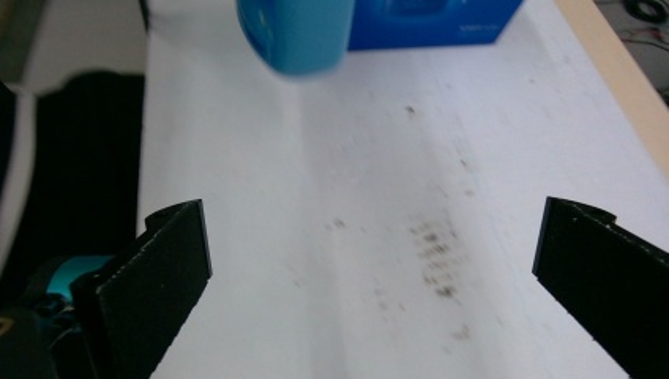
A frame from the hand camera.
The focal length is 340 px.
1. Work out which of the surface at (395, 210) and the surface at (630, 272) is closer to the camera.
the surface at (630, 272)
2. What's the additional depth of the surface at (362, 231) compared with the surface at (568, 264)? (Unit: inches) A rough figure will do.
8 inches
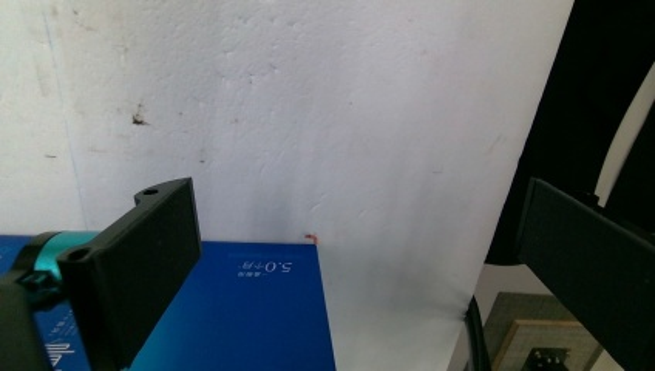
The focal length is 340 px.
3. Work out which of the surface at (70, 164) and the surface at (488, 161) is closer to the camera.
the surface at (70, 164)
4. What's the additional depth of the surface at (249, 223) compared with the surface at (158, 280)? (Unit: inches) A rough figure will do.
6 inches
